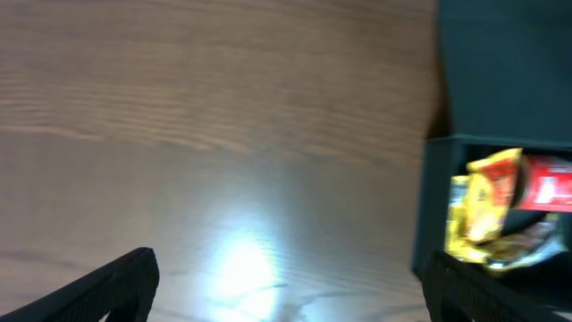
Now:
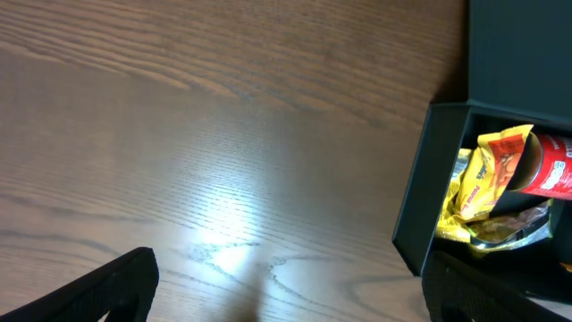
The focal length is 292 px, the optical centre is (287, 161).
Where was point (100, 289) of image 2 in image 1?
on the gripper
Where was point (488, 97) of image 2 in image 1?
[470, 130]
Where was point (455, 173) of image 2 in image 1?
[455, 198]
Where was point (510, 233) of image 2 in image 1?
[522, 249]
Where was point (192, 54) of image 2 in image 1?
[213, 120]
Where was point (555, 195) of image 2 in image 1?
[554, 208]
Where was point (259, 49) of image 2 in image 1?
[269, 110]
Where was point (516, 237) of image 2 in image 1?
[529, 253]
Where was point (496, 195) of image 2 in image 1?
[501, 215]
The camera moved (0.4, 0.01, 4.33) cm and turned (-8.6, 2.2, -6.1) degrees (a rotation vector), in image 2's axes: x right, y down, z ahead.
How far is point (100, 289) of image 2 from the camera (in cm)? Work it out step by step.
In image 1: it moves with the camera, so can't triangulate
Depth by eye ~ 6.9 cm
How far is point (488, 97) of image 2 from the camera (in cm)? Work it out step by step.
In image 1: (470, 130)
Lens distortion: small
Corrected for the turn = (470, 130) rotated by (8.6, -2.2, 6.1) degrees = (463, 105)
Shift in x = 463 - 488 = -25 px
Pixels from centre = 463 - 287 = 176 px
Depth = (focal length * move right - pixels from centre * move ahead) / shift = (292 * 0.4 - 176 * 4.33) / (-25) = (116.8 - 762.08) / (-25) = -645.28 / (-25) = 25.8 cm
